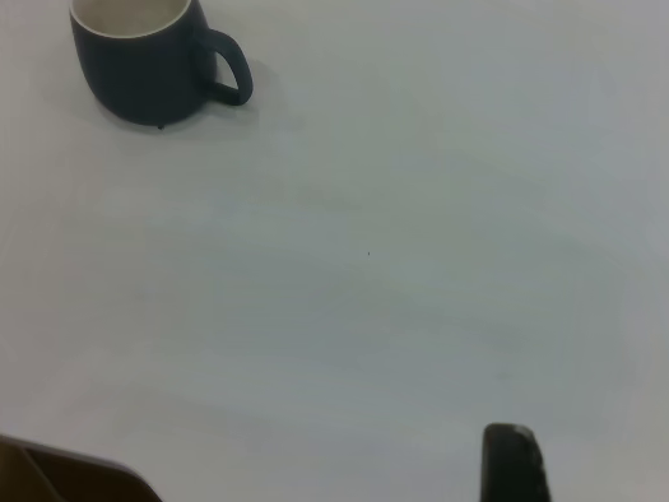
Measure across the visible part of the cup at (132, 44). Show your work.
Physical size: about 9.0 cm
Endpoints: (79, 59), (207, 25)
Apparent size = sqrt((207 - 79)^2 + (59 - 25)^2) = 132 px
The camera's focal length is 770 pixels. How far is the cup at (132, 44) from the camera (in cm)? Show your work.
Distance from the camera = focal length * physical size / apparent size = 770 * 9.0 / 132 = 52.5 cm
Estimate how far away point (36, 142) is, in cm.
57.1
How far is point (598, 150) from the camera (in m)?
0.579
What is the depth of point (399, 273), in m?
0.525
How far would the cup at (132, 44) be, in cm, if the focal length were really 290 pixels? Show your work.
Distance from the camera = focal length * physical size / apparent size = 290 * 9.0 / 132 = 19.8 cm
